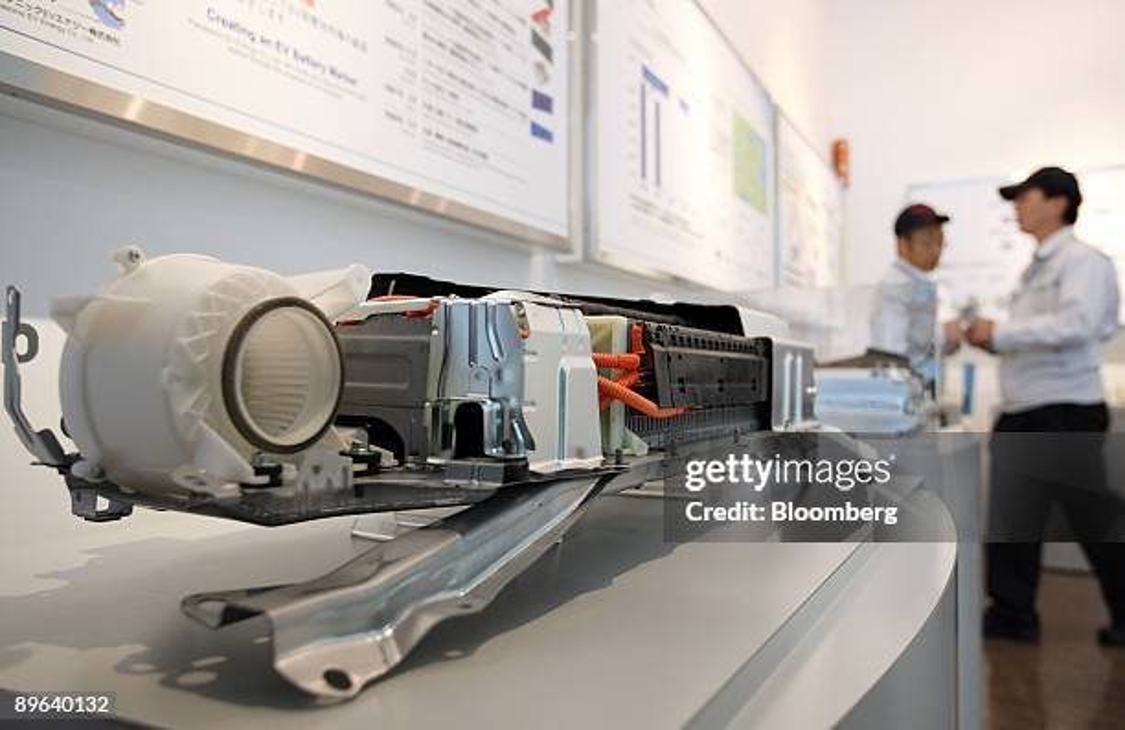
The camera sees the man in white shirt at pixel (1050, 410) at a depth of 4.2 m.
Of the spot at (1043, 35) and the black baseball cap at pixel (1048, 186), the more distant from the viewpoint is the spot at (1043, 35).
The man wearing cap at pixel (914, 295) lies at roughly 3.8 m from the camera.
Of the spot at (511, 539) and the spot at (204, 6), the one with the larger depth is the spot at (204, 6).
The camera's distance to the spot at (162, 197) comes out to 2.2 m.
